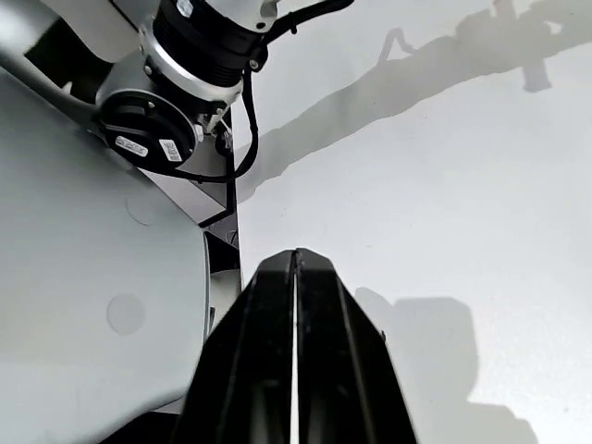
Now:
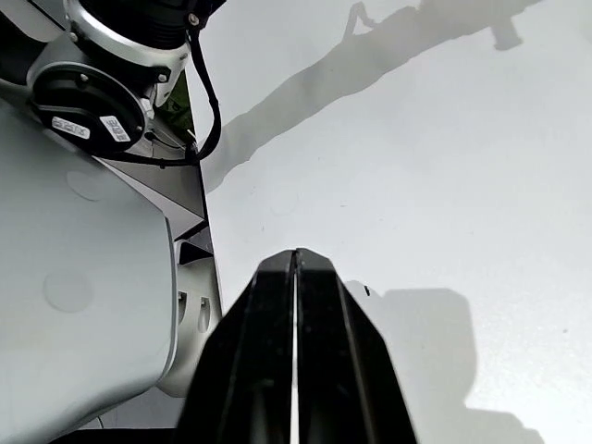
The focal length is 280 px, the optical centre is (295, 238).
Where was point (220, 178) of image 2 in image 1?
[252, 188]
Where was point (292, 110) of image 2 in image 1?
[325, 131]
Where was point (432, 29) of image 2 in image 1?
[471, 64]
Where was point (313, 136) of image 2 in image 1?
[343, 160]
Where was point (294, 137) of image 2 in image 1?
[325, 159]
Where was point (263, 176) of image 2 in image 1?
[292, 194]
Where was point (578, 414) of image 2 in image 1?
out of view
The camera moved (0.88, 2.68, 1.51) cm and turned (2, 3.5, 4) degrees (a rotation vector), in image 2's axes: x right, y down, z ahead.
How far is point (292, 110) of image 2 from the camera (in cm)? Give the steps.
In image 1: (325, 131)
Lens distortion: small
Corrected for the turn = (325, 131) rotated by (-2, -3.5, -4) degrees = (300, 141)
Shift in y = 141 - 110 = 31 px
Pixels from centre = 141 - 238 = -97 px
Depth = (focal length * move down - pixels from centre * move ahead) / shift = (280 * 2.68 - (-97) * 1.51) / 31 = (750.4 - (-146.47)) / 31 = 896.87 / 31 = 28.9 cm
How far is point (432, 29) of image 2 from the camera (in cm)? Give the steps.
In image 1: (471, 64)
Lens distortion: small
Corrected for the turn = (471, 64) rotated by (-2, -3.5, -4) degrees = (433, 72)
Shift in y = 72 - 29 = 43 px
Pixels from centre = 72 - 238 = -166 px
Depth = (focal length * move down - pixels from centre * move ahead) / shift = (280 * 2.68 - (-166) * 1.51) / 43 = (750.4 - (-250.66)) / 43 = 1001.06 / 43 = 23.3 cm
